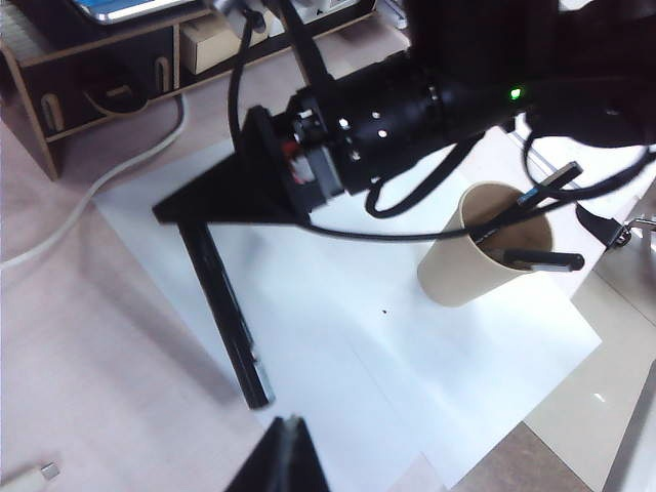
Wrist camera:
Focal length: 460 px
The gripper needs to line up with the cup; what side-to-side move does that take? 9.6 cm right
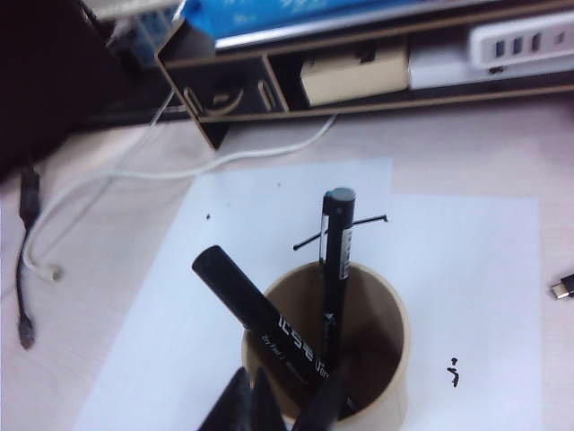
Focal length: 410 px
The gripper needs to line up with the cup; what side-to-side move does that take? 5.4 cm right
